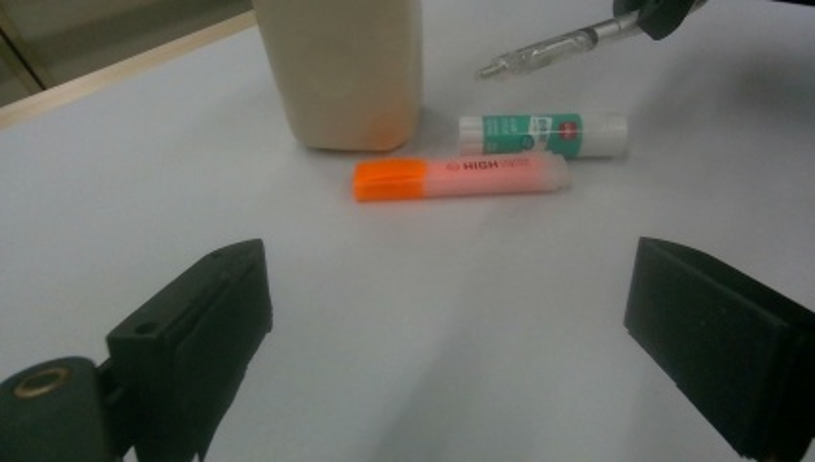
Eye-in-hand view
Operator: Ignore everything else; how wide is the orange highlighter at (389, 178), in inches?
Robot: About 0.8 inches
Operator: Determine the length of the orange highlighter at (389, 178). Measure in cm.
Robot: About 11.8 centimeters
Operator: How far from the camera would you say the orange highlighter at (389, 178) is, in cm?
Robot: About 23.2 centimeters
